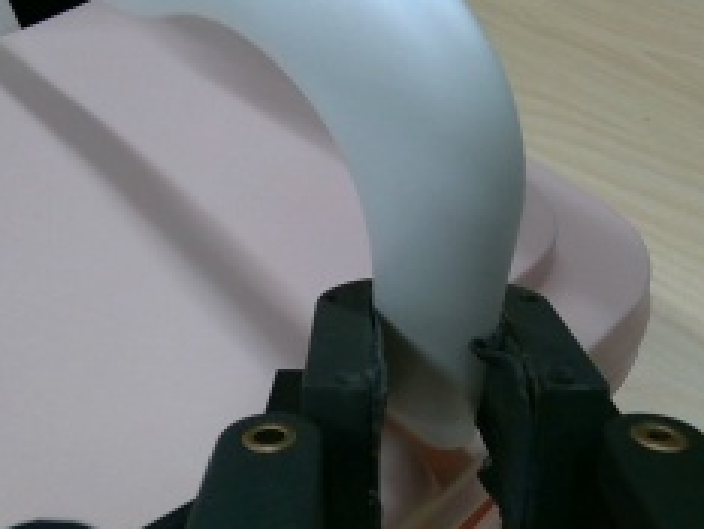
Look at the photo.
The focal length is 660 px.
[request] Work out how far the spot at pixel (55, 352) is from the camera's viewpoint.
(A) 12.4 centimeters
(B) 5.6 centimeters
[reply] (A)
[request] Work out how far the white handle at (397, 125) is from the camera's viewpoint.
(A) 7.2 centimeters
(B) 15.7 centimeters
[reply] (A)
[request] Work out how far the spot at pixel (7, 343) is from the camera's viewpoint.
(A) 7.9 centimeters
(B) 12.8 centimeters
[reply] (B)
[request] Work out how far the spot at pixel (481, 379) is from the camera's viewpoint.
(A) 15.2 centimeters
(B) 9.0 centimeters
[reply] (B)
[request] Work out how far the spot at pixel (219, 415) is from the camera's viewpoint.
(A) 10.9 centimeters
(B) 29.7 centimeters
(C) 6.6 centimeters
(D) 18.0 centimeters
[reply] (A)
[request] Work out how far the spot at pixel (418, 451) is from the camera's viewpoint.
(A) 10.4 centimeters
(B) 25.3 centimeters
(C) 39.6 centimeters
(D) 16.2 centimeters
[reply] (A)
